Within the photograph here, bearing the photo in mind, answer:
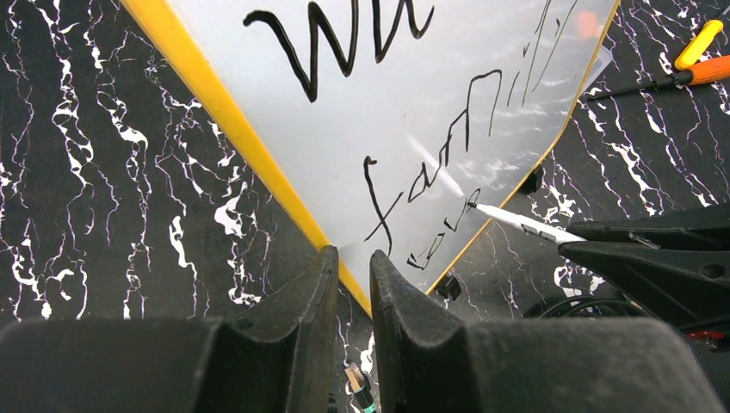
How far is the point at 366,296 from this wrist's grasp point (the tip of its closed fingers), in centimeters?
7.8

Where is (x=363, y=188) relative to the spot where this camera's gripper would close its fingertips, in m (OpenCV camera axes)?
(0.005, -0.027, 0.009)

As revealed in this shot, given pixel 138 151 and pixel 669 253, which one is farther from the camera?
pixel 138 151

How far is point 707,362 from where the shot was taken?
0.37m

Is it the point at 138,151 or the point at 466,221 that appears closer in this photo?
the point at 466,221

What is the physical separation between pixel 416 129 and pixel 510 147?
149 mm

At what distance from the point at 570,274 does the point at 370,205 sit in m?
0.31

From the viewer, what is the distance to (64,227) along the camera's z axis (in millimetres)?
361

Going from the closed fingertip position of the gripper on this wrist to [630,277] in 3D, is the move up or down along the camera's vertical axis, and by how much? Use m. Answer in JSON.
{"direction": "down", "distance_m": 0.024}

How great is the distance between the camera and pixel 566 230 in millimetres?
257

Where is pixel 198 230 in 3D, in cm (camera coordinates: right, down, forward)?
(-15.9, 2.0, 36.9)

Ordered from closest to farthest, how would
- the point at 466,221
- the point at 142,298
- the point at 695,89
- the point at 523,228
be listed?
the point at 523,228
the point at 466,221
the point at 142,298
the point at 695,89

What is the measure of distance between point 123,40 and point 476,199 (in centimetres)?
42.2

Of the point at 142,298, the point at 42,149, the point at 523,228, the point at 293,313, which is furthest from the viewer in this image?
the point at 42,149

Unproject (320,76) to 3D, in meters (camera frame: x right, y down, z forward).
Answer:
(-0.011, -0.039, 0.107)

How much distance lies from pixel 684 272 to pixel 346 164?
0.19 m

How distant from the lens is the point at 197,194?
0.38 metres

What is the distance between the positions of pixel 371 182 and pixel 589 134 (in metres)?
0.38

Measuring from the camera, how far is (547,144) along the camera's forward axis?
1.229 ft

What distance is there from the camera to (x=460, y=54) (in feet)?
0.51

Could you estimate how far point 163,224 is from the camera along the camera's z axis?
368 mm

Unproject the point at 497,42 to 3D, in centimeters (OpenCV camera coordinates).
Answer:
(6.4, -7.8, 17.1)

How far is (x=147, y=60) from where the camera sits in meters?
0.41

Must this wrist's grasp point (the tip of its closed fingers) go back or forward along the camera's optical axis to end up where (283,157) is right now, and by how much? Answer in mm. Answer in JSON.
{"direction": "back", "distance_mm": 35}

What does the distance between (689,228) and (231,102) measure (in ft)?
0.80

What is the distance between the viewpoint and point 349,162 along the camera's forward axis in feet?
0.46

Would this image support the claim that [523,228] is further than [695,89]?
No
